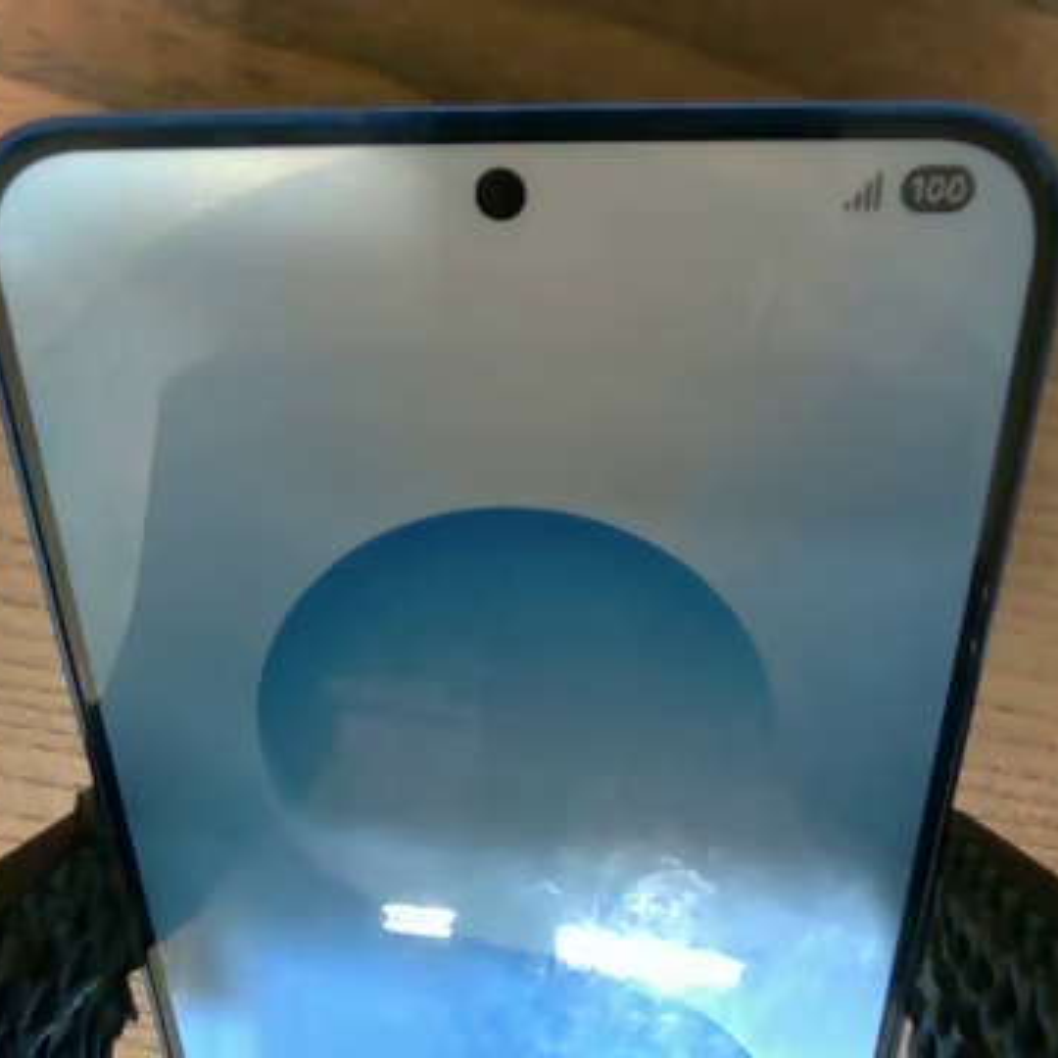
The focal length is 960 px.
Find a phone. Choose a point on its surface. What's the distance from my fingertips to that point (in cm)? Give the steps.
Where the fingertips would meet: pixel (518, 867), depth ≈ 9.5 cm
Phone: pixel (515, 401), depth ≈ 7.4 cm
Forward = object depth − fingertip depth = 7.4 − 9.5 = -2.1 cm
Right of the fingertips ≈ 0.0 cm
Down from the fingertips ≈ -4.4 cm
Straight-line distance = √(forward² + right² + down²) = √((-2.1)² + 0.0² + (-4.4)²) = 4.9 cm
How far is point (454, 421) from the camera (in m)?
0.075
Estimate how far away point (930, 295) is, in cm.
7.1
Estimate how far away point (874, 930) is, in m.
0.090
